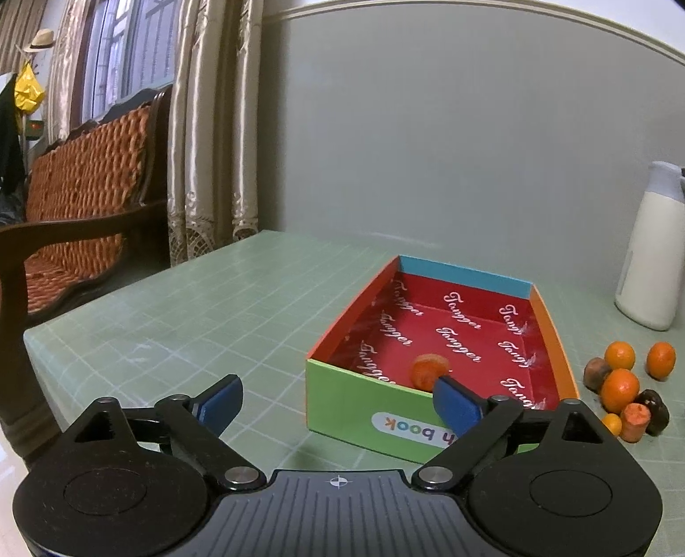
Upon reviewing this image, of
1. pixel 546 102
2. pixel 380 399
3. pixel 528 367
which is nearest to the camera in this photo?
pixel 380 399

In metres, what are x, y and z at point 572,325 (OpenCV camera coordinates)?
(0.310, 0.057, 0.364)

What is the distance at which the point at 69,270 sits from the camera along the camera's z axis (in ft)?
2.918

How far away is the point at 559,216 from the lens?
1.638 feet

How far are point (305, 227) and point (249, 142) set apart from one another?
231mm

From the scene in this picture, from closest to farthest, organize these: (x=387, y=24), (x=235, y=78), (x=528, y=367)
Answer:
(x=528, y=367) < (x=387, y=24) < (x=235, y=78)

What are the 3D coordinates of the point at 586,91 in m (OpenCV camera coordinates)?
(0.439, -0.348, 0.405)

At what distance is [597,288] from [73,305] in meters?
1.093

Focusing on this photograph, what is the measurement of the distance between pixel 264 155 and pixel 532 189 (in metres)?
0.579

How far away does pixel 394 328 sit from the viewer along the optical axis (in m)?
0.333

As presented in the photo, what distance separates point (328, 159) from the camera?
26.32 inches

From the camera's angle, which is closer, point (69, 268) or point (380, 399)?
point (380, 399)

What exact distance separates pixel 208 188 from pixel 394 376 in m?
0.586

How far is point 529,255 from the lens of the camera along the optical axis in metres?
0.543

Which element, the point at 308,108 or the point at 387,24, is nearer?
the point at 387,24

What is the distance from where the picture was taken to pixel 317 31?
1.926 feet

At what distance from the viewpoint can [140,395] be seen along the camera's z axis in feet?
0.674

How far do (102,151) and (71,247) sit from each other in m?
0.356

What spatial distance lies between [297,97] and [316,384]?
2.195 ft

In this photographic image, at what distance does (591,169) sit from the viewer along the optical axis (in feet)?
1.464

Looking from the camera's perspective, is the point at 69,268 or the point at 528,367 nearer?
the point at 528,367

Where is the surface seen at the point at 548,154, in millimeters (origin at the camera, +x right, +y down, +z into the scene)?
(365, -227, 479)

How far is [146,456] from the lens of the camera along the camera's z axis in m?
0.057
